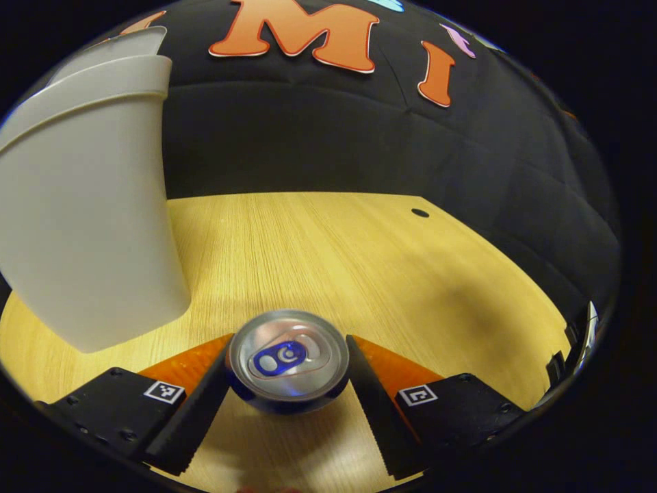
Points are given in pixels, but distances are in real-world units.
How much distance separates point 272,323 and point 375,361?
6.8 centimetres

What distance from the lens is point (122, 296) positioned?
140mm

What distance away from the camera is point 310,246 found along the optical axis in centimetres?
38.6

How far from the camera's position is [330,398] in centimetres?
9.8

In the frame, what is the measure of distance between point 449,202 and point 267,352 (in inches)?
39.96

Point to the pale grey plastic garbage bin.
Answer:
(79, 219)

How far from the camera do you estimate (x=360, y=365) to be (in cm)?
11.4

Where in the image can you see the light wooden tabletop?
(332, 253)

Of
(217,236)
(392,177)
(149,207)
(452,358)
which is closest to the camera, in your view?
(149,207)

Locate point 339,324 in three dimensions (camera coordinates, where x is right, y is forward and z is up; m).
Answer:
(0.015, 0.253, -0.108)

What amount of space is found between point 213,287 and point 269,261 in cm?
10.1

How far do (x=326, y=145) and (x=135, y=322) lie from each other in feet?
1.880

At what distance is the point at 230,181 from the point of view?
49.6cm

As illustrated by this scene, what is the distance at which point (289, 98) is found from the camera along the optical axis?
0.386 meters

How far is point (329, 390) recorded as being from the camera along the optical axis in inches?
3.76

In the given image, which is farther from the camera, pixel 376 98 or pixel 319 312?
pixel 376 98

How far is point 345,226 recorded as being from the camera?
47.1 cm

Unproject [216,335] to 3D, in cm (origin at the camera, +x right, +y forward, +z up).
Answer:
(-12.3, 20.6, -11.5)

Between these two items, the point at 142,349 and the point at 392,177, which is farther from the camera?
the point at 392,177
